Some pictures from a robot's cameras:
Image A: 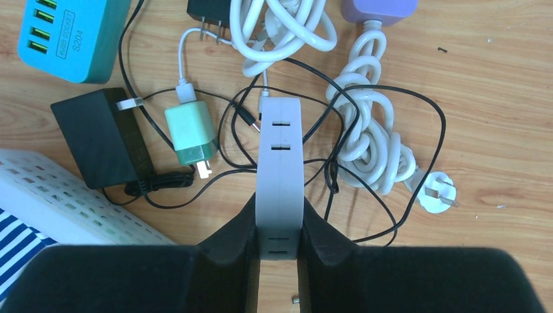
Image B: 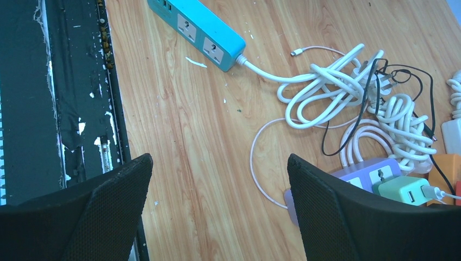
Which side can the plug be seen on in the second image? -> right
